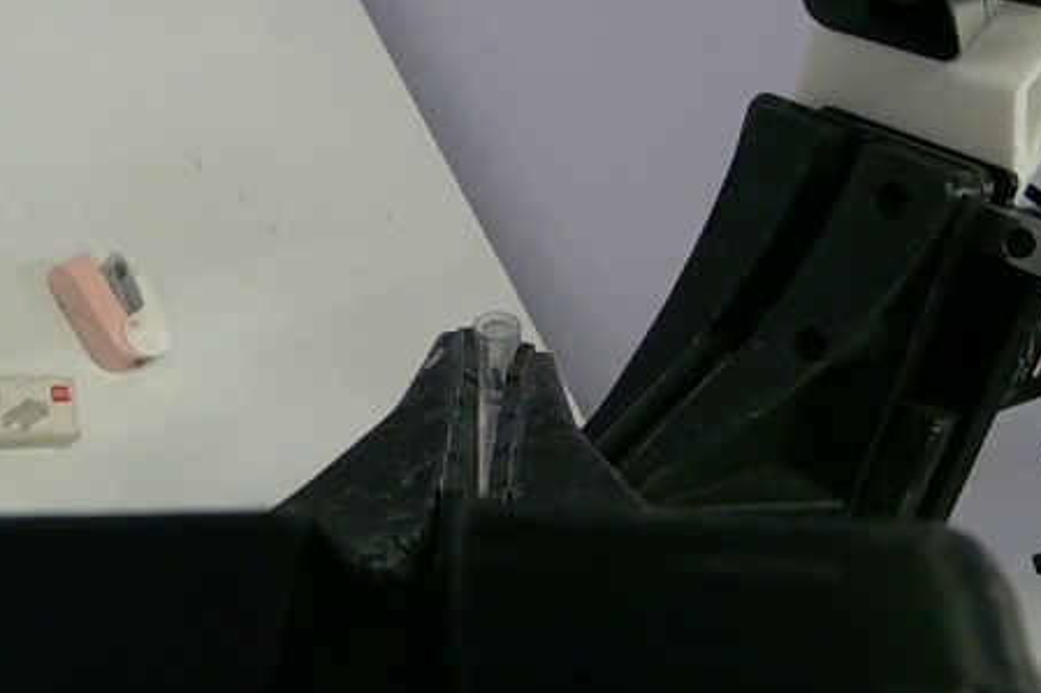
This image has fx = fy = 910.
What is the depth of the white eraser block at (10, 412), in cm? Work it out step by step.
True size ~ 3.2 cm
Opposite edges: (10, 378), (10, 448)
Size in pixels = 448 - 378 = 70 px
Distance = focal length * true size / size in pixels = 910 * 3.2 / 70 = 41.6 cm
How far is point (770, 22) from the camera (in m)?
0.749
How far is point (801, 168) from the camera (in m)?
0.193
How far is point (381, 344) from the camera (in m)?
0.662
